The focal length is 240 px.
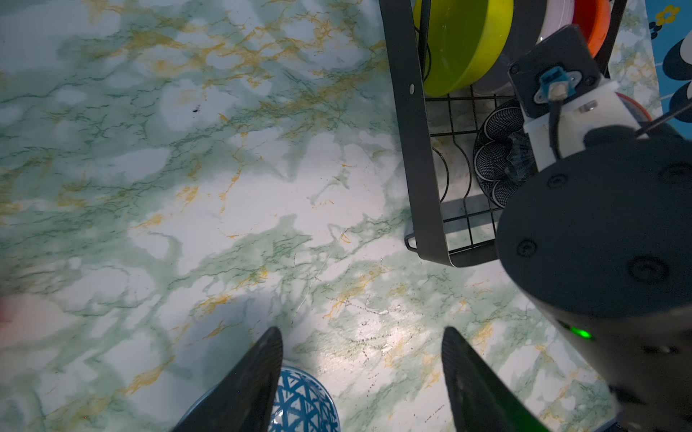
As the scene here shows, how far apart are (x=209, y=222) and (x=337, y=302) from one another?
14.2cm

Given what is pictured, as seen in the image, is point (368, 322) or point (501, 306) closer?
point (368, 322)

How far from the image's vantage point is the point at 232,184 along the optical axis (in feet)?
0.742

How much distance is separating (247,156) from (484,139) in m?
0.270

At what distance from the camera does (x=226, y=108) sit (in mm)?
228

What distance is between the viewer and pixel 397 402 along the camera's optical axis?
0.261 metres

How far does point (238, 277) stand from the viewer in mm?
222

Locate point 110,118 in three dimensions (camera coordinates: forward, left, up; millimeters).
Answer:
(200, 205, 66)

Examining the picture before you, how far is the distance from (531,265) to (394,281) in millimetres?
207

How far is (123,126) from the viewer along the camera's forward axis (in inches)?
7.99

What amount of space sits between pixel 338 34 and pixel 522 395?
0.475 metres

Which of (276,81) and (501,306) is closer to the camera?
(276,81)

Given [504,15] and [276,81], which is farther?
[276,81]

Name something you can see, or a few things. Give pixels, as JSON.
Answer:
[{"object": "blue geometric bowl", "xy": [304, 400]}]

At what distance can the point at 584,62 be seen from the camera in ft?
0.387

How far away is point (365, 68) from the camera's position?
0.275 meters

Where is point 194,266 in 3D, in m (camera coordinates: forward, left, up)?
(0.212, 0.143, -0.052)

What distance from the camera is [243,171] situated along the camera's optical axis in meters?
0.229
